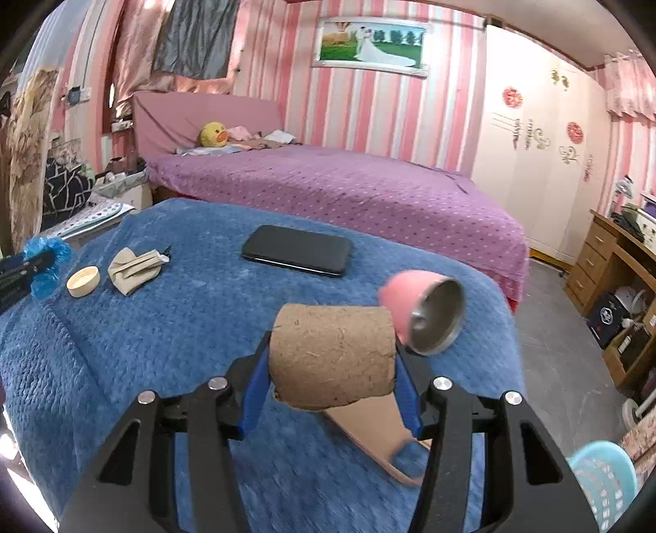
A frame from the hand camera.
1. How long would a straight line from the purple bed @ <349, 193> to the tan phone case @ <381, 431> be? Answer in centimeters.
Close to 88 cm.
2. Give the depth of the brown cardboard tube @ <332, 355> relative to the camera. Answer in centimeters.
Depth: 10 cm.
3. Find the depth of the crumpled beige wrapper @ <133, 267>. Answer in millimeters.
I'd say 264 mm.
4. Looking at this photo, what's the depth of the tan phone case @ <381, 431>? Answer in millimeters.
The depth is 158 mm.
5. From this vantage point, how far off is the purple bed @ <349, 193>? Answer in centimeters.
The camera is 93 cm from the purple bed @ <349, 193>.
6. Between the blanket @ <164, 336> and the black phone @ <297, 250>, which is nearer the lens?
The blanket sits closer.
